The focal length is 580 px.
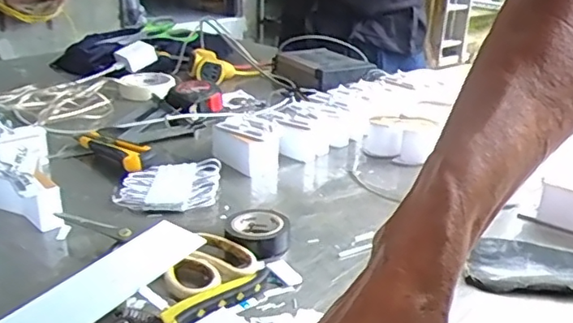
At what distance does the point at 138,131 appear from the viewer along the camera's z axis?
77.5 cm

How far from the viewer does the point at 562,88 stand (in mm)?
317

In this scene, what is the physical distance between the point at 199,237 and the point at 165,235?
0.099 ft

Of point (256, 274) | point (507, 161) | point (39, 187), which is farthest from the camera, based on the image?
point (39, 187)

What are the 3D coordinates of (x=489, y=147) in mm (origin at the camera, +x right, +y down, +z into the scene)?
(106, -7, 300)

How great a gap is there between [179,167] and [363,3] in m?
0.71

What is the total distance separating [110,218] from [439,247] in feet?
1.26

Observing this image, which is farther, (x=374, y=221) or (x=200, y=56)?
(x=200, y=56)

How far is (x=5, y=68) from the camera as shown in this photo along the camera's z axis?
42.43 inches

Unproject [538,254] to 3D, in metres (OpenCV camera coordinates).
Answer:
(0.218, 0.080, 0.498)

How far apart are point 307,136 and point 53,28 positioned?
6.778 feet

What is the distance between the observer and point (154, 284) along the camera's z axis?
45.7 centimetres

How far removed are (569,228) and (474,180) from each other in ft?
1.14

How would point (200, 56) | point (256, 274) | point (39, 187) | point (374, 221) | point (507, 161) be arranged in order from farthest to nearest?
point (200, 56) → point (374, 221) → point (39, 187) → point (256, 274) → point (507, 161)

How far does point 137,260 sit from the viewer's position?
1.541 feet

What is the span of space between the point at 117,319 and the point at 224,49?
0.94 m

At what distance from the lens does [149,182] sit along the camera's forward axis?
2.063 ft

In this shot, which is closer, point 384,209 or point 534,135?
point 534,135

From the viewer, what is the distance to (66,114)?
843 millimetres

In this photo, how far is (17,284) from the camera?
52.7 cm

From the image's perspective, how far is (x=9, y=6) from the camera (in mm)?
2200

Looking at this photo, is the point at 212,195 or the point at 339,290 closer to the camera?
the point at 339,290

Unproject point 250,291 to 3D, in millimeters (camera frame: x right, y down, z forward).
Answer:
(-28, 102, 453)
